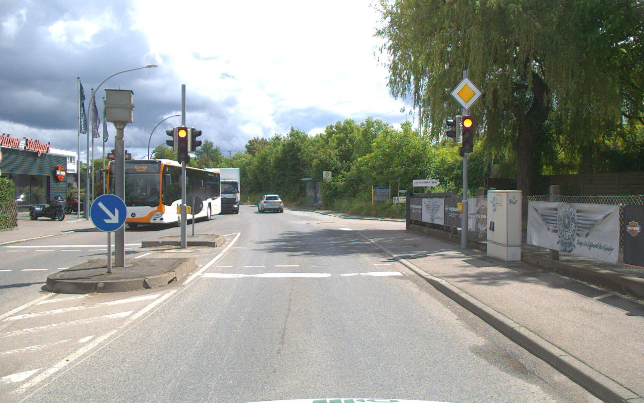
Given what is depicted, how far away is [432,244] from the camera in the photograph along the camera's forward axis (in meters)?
15.2

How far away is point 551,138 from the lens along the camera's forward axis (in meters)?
25.0

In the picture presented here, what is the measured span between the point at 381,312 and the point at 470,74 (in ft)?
37.5

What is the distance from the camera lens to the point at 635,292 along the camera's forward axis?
7.35 metres

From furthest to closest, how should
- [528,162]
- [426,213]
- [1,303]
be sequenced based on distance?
1. [528,162]
2. [426,213]
3. [1,303]

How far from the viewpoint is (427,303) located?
761 centimetres

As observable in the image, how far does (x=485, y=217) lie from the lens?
13.2 m

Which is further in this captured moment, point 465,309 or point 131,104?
point 131,104

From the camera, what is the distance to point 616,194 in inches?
858

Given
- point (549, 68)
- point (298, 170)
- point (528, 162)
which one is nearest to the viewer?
point (549, 68)

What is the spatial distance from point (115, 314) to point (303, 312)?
2.40 meters

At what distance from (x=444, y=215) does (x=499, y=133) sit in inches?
354

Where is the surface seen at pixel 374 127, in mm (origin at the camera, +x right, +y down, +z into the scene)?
(4072, -5828, 46697)

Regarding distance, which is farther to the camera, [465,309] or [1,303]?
[1,303]

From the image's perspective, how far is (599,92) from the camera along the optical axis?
1948cm

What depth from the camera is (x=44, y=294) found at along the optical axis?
8.28 meters

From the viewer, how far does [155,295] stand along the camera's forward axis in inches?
321

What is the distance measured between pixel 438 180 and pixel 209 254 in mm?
30502

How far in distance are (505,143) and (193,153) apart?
14.9m

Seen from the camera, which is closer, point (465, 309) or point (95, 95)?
point (465, 309)

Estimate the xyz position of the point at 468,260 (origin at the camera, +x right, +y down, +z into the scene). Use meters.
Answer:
(2.93, 1.24, 11.25)

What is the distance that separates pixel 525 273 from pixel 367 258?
14.0 feet

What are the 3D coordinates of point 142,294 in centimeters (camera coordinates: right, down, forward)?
(-281, 139, 824)
